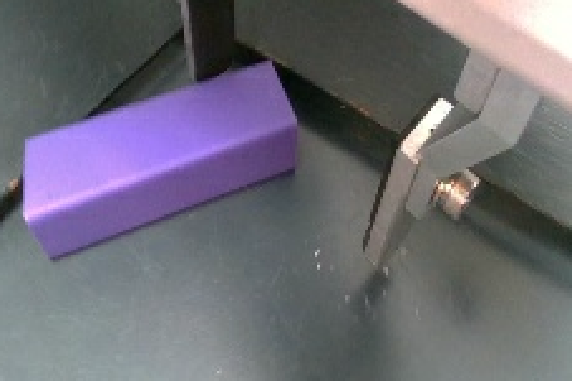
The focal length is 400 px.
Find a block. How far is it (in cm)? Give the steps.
Location: (89, 182)
Endpoints: (22, 204), (293, 114)
Span in pixels = √((293 − 22)² + (204 − 114)²) = 286 px
True span ≈ 10.0 cm
Depth = focal length × true span ÷ span in pixels = 400 × 10.0 ÷ 286 = 14.0 cm
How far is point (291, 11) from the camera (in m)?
0.179
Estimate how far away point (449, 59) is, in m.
0.151
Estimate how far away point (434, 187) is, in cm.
11.2
